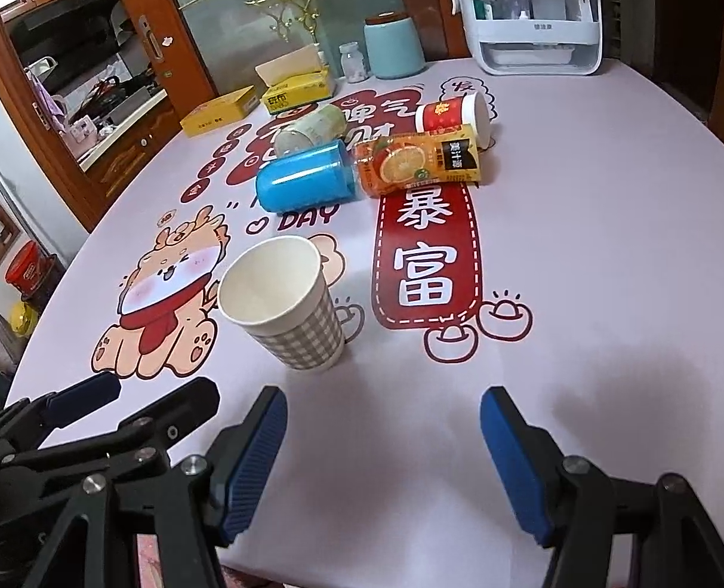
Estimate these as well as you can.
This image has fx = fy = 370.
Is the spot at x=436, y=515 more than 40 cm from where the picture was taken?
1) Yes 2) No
2
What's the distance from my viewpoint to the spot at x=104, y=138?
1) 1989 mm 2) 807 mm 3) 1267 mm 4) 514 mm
3
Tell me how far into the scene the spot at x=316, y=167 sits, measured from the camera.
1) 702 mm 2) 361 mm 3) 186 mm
2
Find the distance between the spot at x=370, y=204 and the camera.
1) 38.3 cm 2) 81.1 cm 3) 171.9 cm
1
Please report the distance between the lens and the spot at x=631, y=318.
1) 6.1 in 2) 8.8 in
2
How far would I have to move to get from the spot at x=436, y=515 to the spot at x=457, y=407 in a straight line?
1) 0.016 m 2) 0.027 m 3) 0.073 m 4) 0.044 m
3
